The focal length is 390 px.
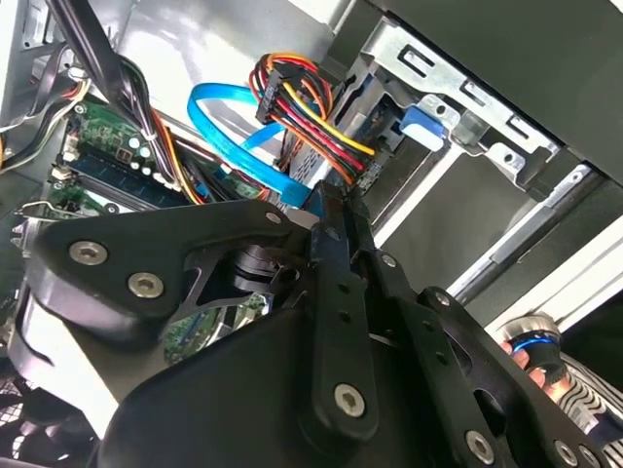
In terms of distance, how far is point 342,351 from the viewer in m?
0.075

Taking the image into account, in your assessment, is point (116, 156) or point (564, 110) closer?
point (564, 110)

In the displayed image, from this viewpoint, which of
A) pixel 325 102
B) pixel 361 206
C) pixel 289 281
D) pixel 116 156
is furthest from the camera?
pixel 116 156

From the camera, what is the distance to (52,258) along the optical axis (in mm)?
69

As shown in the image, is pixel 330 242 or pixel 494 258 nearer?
pixel 330 242

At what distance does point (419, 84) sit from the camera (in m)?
0.128

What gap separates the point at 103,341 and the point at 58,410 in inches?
12.83

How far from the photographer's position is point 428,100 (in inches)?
5.52

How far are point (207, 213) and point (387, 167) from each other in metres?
0.086

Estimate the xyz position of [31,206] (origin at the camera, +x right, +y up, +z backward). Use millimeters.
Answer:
(-220, 20, -301)

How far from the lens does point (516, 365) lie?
4.08 inches

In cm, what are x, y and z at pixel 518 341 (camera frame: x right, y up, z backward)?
(22.8, -12.1, -41.8)

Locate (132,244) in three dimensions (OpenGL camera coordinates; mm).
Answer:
(-37, -3, -81)

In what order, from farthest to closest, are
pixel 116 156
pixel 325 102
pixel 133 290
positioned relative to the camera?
pixel 116 156
pixel 325 102
pixel 133 290

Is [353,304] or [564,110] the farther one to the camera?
[564,110]

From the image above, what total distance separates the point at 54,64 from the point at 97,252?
7.10 inches

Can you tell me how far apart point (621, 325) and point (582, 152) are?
2.120 ft

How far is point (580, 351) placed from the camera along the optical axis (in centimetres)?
64.4

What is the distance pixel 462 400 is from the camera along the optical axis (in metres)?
0.076

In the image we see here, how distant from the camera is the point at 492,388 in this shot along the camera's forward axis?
9.8 cm

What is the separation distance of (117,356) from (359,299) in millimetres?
53

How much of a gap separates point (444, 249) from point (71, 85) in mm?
261

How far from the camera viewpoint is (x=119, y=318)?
2.66 inches
